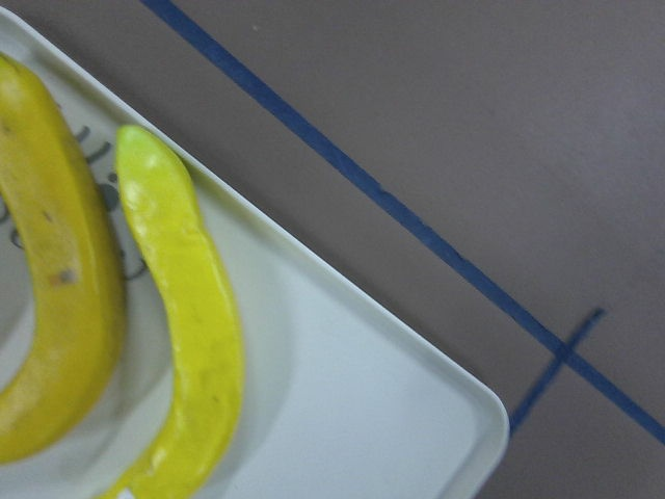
[request] How far does the surface at 124,468 lie from the point of view of this shot?
[reply] About 0.243 m
[request] I want to know how far the surface at 111,139 is from the camera.
[reply] About 0.233 m
[request] How far off is the surface at 99,273 from whoever took this picture?
[reply] About 0.208 m
[request] How far away does the surface at 178,237 sit from the point where this was shot?
[reply] About 0.218 m
[request] From the camera's viewpoint, is the surface at 270,423 closer in than the surface at 648,401?
[reply] Yes
[request] How far away does the surface at 64,304 sit from the point where this was shot?
[reply] About 0.204 m
